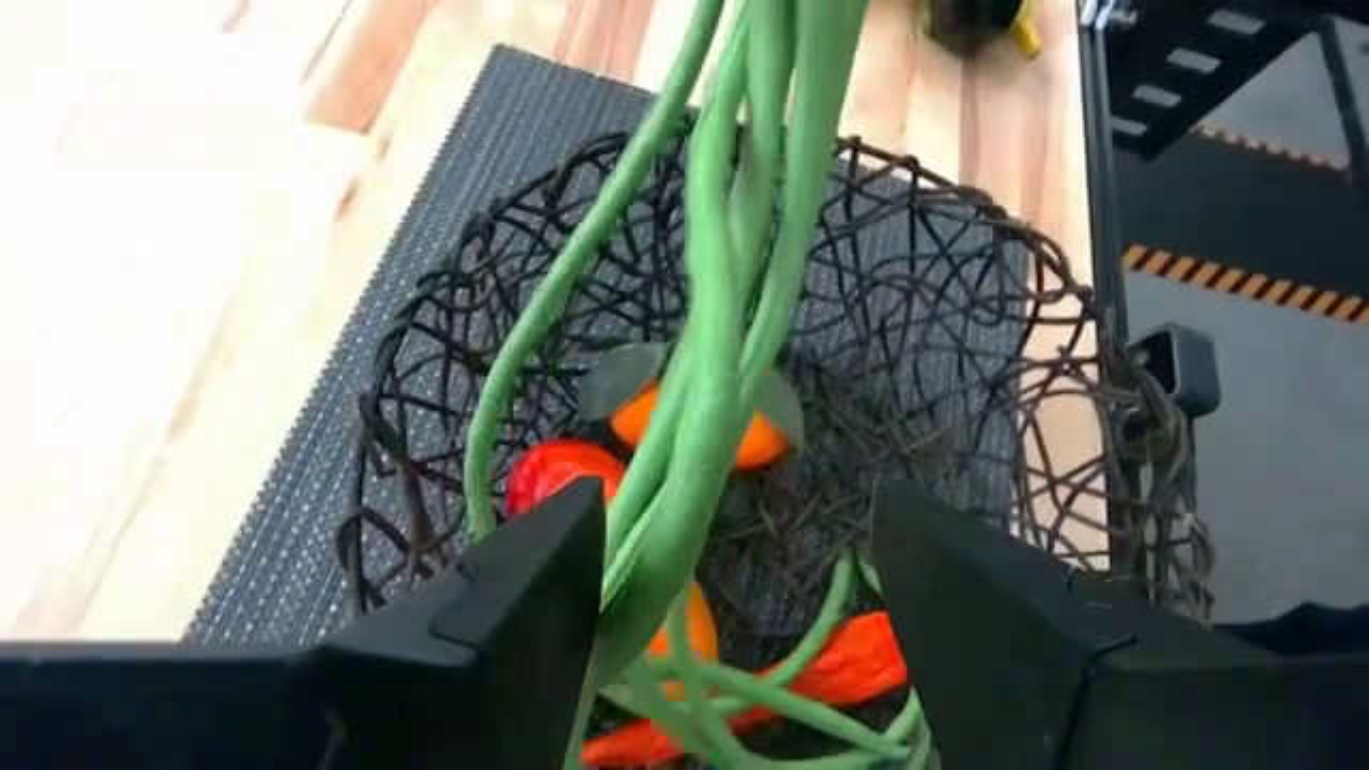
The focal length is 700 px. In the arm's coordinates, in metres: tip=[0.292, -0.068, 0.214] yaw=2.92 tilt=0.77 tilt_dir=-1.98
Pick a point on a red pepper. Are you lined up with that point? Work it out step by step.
Red pepper: pixel (559, 460)
Going straight down, the gripper lands at: (625, 626)
Gap right in the picture ≈ -0.034 m
Gap up in the picture ≈ 0.059 m
Picture right, in the arm's axes = (cos(yaw), sin(yaw)) = (cos(2.92), sin(2.92)) = (-0.976, 0.220)
Picture up, in the arm's axes = (-sin(yaw), cos(yaw)) = (-0.220, -0.976)
Move = gap right × picture right + gap up × picture up = -0.034 × (-0.976, 0.220) + 0.059 × (-0.220, -0.976) = (0.020, -0.065) m
Goal = tip + move = (0.292, -0.068) + (0.020, -0.065) = (0.312, -0.133) m
Distance to move = √(0.020² + (-0.065)²) = 0.068 m
Lined up (within 0.02 m)? 0.068 ≥ 0.02, so no
